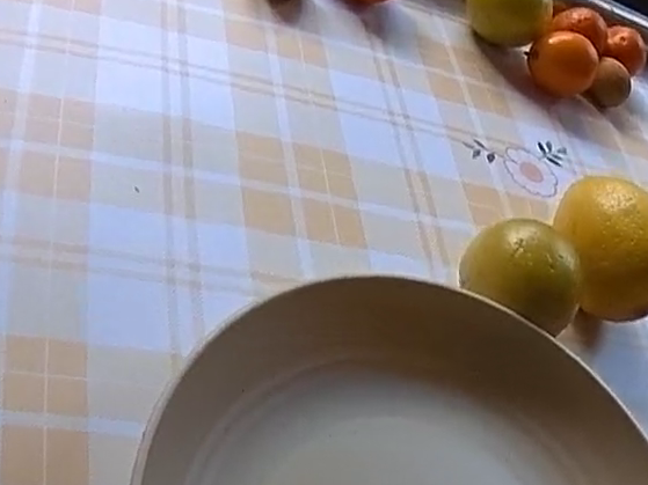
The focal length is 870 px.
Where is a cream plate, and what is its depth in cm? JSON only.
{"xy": [322, 439], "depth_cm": 26.8}
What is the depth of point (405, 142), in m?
0.374
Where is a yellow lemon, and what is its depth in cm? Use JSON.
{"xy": [632, 250], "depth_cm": 32.9}
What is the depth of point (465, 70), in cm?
43.1
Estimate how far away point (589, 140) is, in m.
0.446
